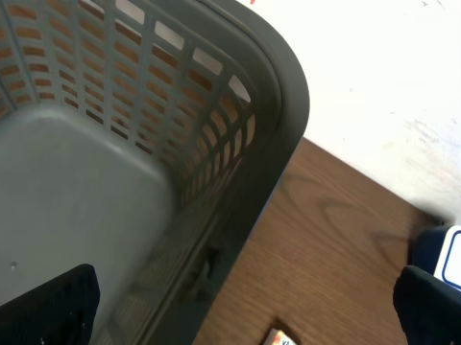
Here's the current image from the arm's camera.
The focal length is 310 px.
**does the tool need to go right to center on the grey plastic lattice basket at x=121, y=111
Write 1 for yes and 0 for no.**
0

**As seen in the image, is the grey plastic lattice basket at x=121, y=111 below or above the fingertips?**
Above.

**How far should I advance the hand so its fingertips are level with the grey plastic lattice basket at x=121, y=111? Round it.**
Roughly 28 cm.

